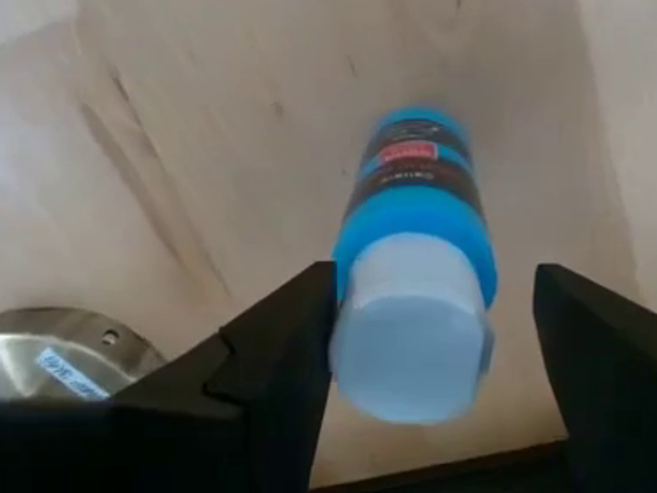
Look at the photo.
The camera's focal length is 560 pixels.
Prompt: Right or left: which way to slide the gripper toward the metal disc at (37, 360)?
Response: left

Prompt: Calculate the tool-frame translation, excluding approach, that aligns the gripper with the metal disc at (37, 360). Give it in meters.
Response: left by 0.142 m and down by 0.076 m

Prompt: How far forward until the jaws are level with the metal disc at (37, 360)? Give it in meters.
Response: 0.076 m

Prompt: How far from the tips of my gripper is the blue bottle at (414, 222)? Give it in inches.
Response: 0.6 in

